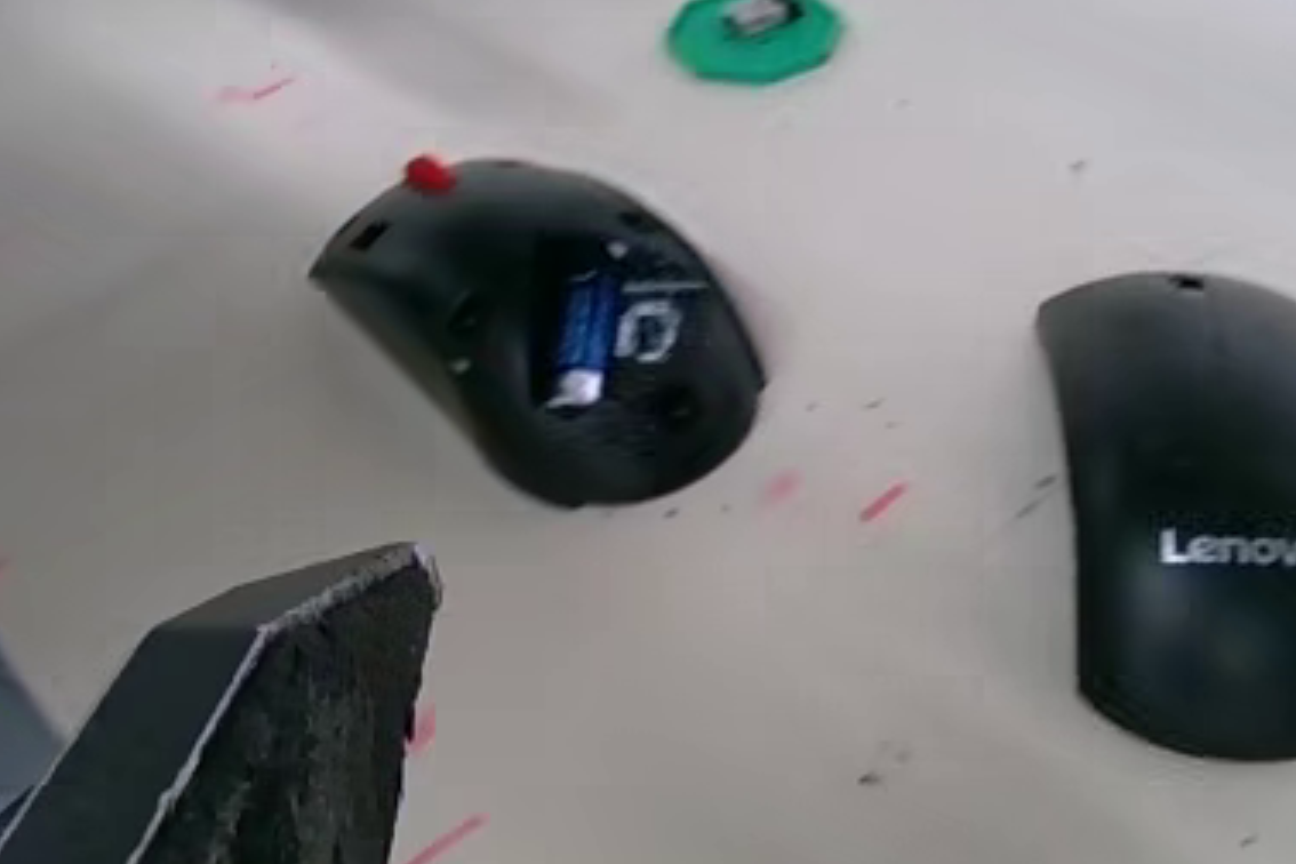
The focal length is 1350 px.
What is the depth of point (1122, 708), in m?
0.217
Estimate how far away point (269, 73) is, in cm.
37.9
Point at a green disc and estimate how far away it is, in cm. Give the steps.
Location: (783, 39)
Edges: (670, 34), (841, 34)
Size in the image = 841 - 670 = 171 px
Physical size: about 4.7 cm
Distance = focal length * physical size / size in the image = 1350 * 4.7 / 171 = 37.1 cm
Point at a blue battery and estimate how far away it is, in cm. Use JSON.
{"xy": [594, 296], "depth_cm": 25.6}
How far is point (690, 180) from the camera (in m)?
0.332
